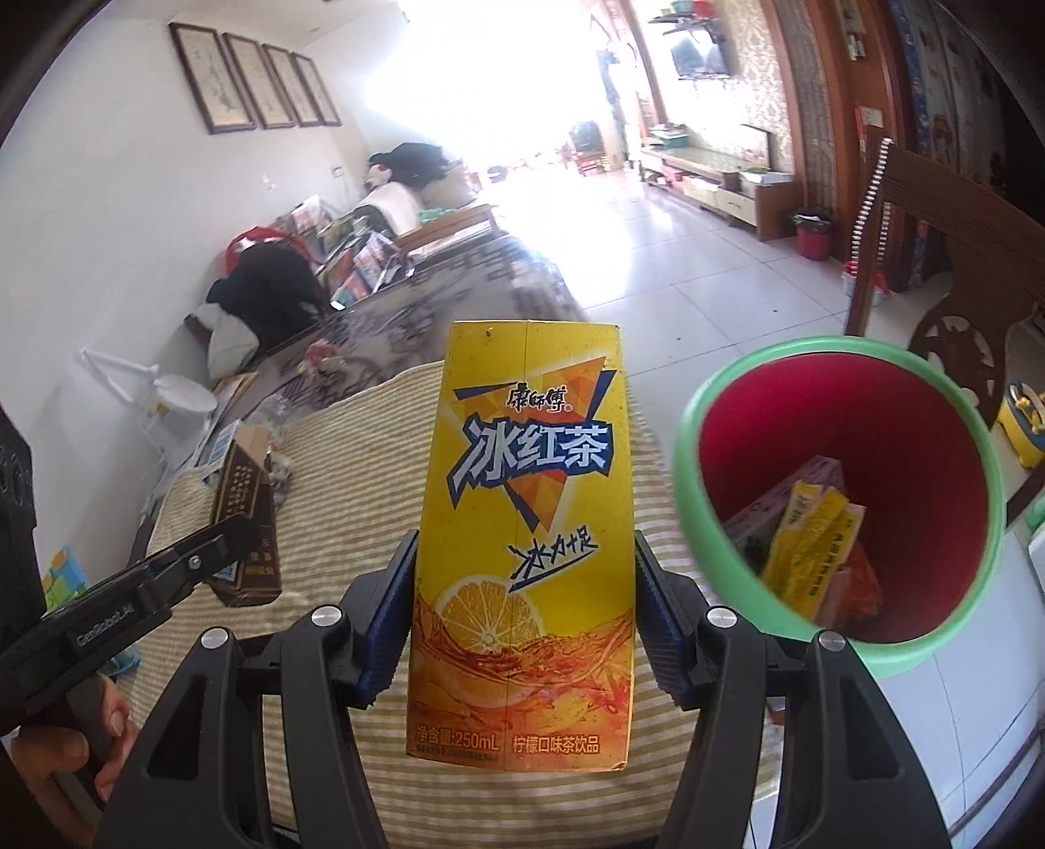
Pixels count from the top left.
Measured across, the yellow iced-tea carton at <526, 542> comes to 5.5 centimetres.
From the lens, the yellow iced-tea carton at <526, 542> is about 9.8 centimetres away.
